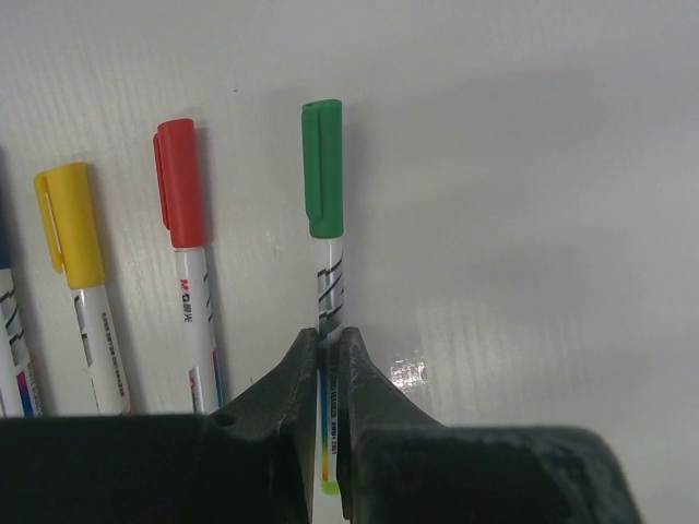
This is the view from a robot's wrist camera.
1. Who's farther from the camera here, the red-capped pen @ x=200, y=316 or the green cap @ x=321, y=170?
red-capped pen
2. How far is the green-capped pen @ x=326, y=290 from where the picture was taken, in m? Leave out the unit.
0.138
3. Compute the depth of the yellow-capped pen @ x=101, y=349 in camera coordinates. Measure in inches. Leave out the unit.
5.7
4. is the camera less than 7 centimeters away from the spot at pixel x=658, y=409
no
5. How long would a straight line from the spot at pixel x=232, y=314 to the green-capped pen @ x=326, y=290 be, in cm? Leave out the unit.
4.0
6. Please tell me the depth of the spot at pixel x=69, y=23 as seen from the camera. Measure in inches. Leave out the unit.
5.4
